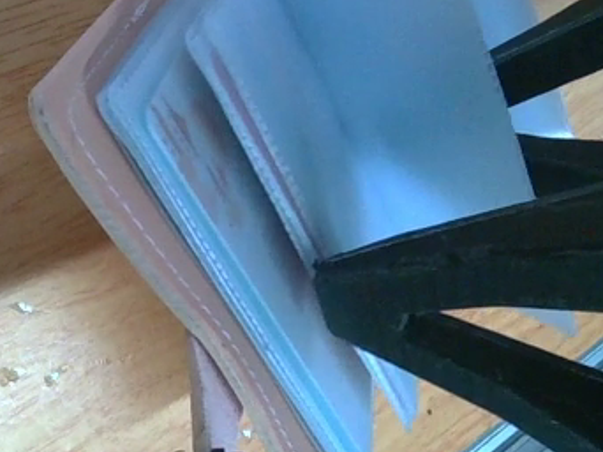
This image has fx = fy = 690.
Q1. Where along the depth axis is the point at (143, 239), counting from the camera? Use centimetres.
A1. 9.5 centimetres.

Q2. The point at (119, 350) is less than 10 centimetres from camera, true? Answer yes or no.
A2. No.

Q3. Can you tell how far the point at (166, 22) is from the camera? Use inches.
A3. 4.4 inches.

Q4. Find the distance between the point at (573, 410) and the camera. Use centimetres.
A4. 11.2 centimetres.

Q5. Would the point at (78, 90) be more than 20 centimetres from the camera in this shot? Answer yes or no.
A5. No.

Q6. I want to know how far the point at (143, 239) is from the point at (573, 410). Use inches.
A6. 2.8 inches.

